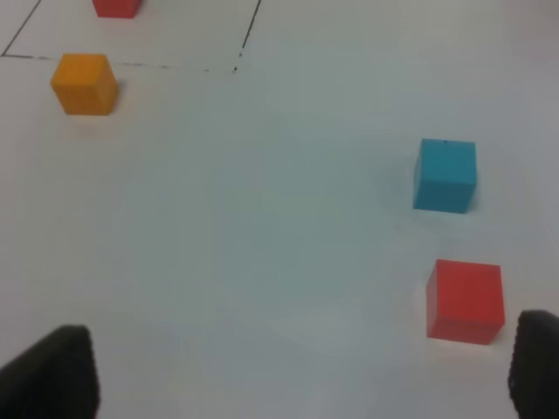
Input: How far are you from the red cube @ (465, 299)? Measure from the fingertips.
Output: 24.7 centimetres.
